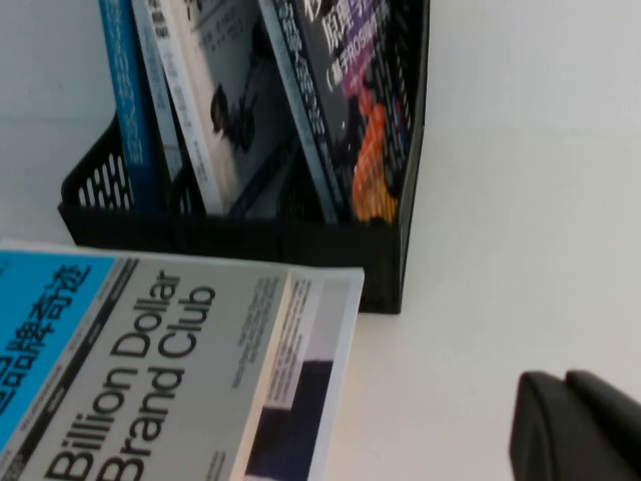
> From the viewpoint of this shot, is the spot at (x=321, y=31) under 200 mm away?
no
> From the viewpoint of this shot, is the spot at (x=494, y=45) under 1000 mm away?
yes
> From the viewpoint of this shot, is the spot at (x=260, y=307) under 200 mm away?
no
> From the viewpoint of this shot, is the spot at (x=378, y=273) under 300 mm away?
no
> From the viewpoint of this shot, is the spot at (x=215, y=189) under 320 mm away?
no
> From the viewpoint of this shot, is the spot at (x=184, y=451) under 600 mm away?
yes
